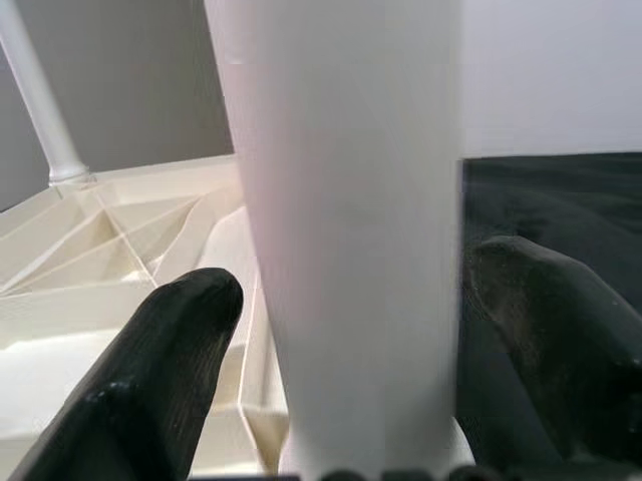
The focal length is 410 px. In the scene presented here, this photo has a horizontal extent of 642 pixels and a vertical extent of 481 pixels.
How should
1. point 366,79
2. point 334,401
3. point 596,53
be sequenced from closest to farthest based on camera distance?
point 366,79
point 334,401
point 596,53

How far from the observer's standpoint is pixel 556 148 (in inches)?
16.98

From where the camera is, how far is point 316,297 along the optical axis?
0.260 feet

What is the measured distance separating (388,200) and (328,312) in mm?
25

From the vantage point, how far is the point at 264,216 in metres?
0.080

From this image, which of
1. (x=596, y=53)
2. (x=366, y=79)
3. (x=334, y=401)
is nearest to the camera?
(x=366, y=79)

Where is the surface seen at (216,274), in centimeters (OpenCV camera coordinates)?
(-2.5, 0.9, 9.5)

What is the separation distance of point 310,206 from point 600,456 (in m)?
0.060

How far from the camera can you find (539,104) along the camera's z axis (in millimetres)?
424

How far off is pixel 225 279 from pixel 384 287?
0.039 meters

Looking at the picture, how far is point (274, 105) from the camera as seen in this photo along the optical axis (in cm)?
6.9

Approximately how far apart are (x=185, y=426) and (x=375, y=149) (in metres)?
0.058

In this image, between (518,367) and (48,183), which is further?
(48,183)

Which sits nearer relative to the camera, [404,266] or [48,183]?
[404,266]

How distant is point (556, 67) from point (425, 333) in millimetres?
437

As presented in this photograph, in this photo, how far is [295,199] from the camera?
0.239 ft

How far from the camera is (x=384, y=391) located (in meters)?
0.086

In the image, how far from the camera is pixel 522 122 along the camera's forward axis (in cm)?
43.2

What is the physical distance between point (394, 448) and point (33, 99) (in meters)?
0.510

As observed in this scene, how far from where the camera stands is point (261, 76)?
0.068 m

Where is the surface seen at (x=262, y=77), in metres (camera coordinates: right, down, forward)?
(-0.010, -0.026, 0.068)

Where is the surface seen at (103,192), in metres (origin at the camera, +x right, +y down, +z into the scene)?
(-0.234, -0.045, 0.430)

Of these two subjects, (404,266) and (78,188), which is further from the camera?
(78,188)
